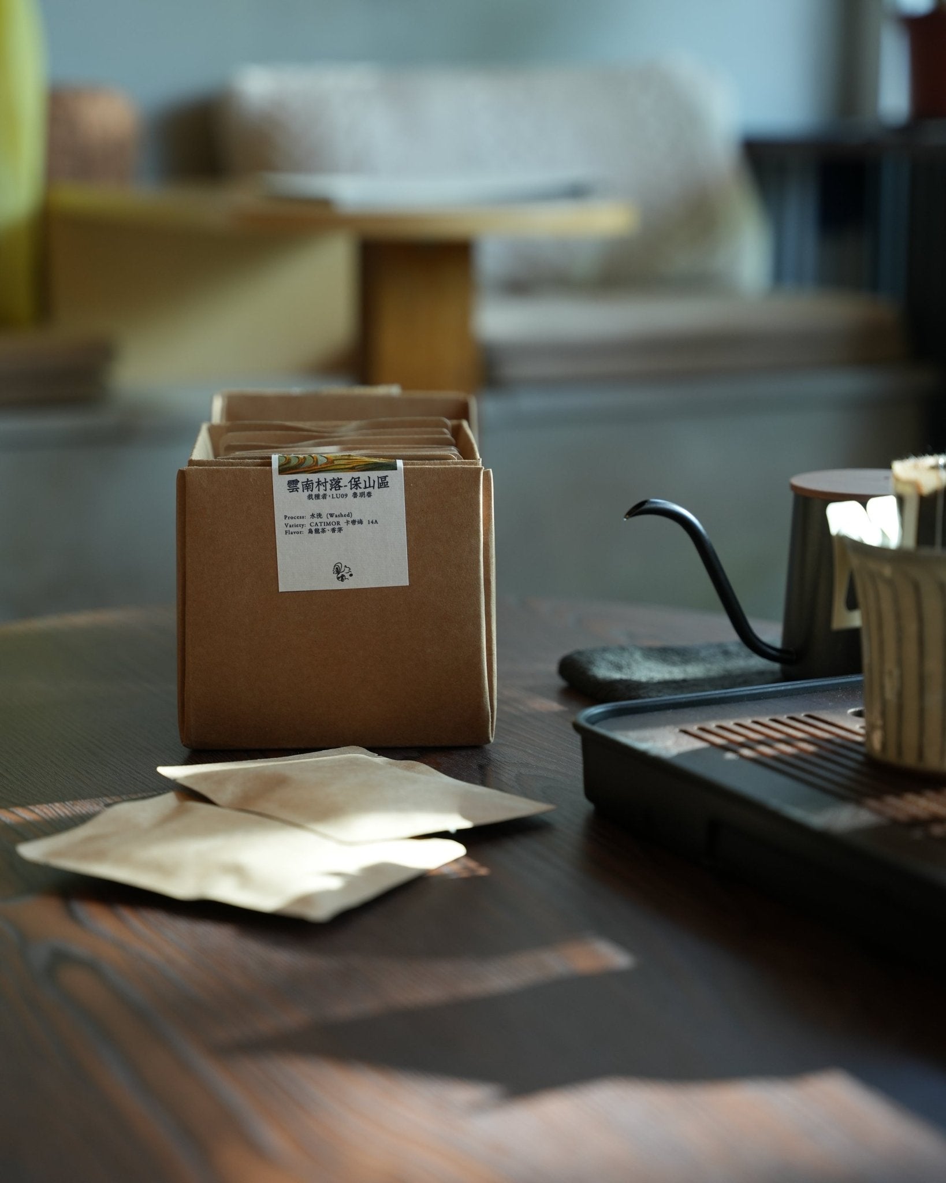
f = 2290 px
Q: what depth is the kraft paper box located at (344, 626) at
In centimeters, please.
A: 96.7 cm
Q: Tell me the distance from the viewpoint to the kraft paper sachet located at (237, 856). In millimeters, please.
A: 840 mm
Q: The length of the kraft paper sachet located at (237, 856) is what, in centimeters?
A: 16.2 cm
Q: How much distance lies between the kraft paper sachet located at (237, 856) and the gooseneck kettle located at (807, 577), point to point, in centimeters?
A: 31.1 cm
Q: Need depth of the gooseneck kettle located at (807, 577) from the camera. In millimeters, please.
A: 1016 mm
